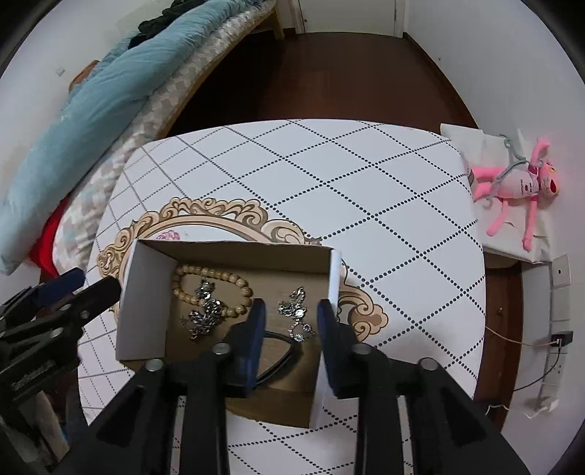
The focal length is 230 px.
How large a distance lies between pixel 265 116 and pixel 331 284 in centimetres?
100.6

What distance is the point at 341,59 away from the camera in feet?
3.326

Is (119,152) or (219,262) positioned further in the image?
(119,152)

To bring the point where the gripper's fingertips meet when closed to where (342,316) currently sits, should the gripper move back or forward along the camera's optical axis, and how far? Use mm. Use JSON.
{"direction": "forward", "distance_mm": 60}

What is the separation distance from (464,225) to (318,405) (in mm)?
223

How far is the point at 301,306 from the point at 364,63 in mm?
1478

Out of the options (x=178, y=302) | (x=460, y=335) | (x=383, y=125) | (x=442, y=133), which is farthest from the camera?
(x=442, y=133)

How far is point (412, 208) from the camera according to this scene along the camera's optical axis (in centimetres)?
20.8

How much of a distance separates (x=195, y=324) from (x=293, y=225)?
0.141 meters

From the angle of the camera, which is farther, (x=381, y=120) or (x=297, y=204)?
(x=381, y=120)

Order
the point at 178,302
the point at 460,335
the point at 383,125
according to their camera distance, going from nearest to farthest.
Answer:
the point at 460,335 < the point at 178,302 < the point at 383,125

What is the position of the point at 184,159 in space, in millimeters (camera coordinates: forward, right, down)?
(288, -158, -131)

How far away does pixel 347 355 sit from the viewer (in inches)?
3.16

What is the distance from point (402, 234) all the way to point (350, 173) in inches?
3.38

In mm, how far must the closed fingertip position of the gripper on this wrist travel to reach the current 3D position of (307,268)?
61

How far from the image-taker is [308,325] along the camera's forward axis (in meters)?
0.189

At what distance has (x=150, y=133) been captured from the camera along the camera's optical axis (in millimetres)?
393

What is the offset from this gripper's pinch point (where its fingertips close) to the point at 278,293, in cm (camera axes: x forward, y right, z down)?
(7.4, -1.3, 0.5)

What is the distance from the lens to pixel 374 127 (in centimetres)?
24.8

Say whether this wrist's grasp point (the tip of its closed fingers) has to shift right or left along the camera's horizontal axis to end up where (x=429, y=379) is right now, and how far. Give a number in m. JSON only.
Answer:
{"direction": "right", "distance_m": 0.048}

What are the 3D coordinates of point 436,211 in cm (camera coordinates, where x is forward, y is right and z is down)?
(20.2, 15.4, -3.9)

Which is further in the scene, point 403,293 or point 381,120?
point 381,120

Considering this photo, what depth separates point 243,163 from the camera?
26.2cm

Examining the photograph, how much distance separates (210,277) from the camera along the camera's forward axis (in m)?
0.219

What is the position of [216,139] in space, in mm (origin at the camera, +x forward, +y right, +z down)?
(288, -107, -158)

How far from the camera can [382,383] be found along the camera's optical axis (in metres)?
0.060

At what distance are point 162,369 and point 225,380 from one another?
0.083ft
